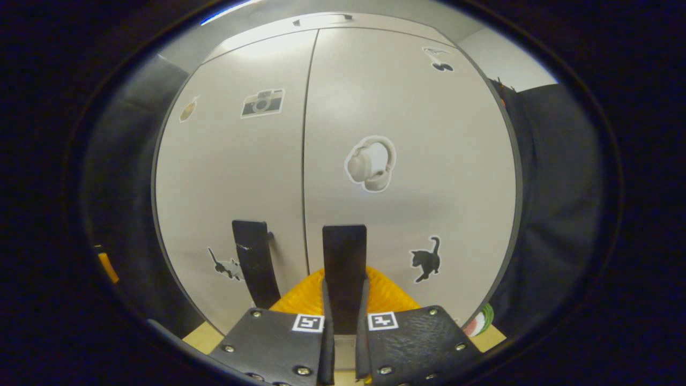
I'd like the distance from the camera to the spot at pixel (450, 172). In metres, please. 0.178 m
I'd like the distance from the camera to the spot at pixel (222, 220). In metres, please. 0.176 m
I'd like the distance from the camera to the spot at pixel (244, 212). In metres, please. 0.176 m
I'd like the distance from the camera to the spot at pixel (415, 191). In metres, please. 0.178 m
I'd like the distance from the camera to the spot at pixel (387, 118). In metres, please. 0.178 m
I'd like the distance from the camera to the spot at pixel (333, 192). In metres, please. 0.176 m
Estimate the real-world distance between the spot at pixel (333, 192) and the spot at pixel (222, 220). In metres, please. 0.149 m
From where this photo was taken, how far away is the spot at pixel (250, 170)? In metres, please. 0.176 m
